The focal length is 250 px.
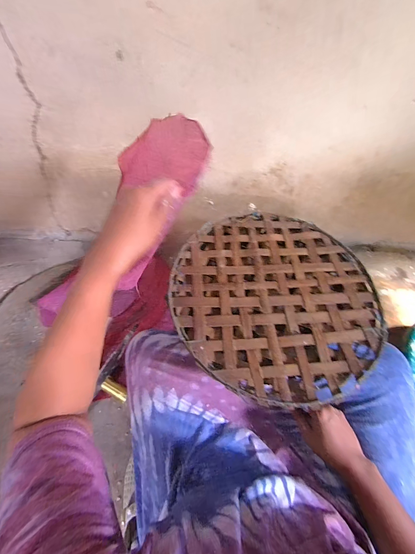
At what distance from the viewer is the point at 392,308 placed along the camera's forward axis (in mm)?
796

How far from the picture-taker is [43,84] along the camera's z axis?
532 millimetres

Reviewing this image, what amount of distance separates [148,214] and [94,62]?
443 mm

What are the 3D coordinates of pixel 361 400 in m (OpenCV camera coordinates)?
(0.290, 0.230, 0.473)

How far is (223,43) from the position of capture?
0.456 meters

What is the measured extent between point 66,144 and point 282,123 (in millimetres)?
553

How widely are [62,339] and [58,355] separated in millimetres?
19

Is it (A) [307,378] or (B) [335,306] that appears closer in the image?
(A) [307,378]

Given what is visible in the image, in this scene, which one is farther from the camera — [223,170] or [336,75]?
[223,170]

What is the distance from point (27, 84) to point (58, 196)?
1.052 feet

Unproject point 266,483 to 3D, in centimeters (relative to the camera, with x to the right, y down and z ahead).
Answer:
(8.8, 30.2, 38.0)

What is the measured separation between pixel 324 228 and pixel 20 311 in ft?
3.499

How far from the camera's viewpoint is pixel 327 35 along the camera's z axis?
43.5 cm

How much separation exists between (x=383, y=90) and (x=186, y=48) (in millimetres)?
426

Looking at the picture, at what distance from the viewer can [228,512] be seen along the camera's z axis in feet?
0.965

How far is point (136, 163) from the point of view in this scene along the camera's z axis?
49.4 cm

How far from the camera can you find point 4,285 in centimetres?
90.8

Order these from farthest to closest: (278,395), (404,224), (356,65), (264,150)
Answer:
(404,224) → (264,150) → (356,65) → (278,395)

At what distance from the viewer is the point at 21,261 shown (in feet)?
3.036

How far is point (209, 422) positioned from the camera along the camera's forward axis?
501 millimetres

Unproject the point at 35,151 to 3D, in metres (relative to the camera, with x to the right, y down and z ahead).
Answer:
(-0.463, -0.341, 0.657)

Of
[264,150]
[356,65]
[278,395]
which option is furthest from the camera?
[264,150]

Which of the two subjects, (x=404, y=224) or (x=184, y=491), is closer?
(x=184, y=491)
